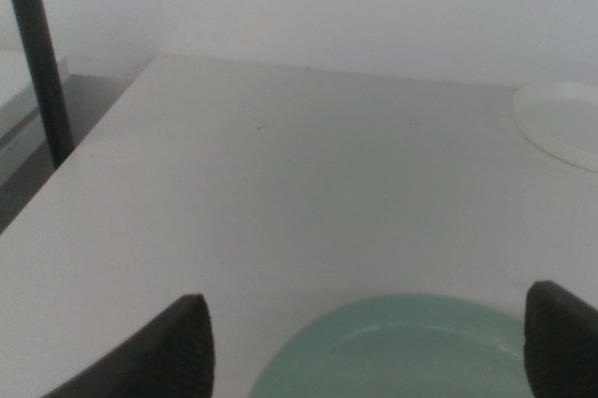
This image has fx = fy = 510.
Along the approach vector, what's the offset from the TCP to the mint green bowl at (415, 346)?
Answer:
around 14.3 cm
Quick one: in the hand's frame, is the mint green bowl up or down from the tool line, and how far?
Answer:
11.4 cm down
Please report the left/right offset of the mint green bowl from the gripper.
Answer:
3.0 cm right
